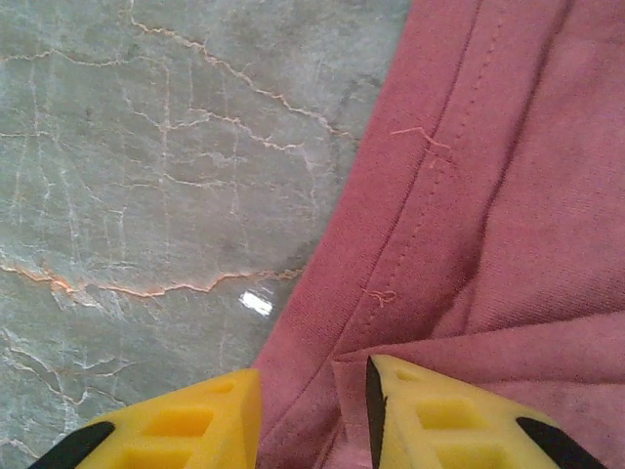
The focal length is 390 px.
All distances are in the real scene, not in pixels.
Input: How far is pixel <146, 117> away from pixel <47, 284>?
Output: 0.069 meters
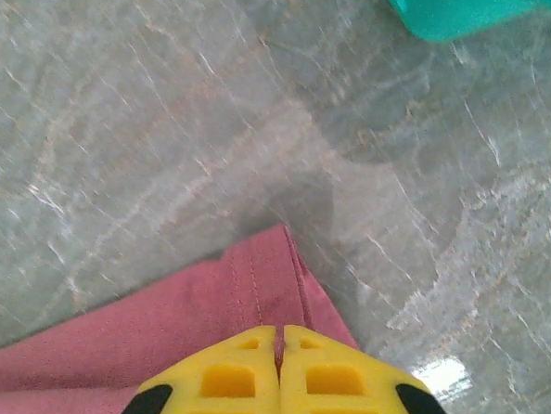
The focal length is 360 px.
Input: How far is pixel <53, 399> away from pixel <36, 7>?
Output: 0.170 meters
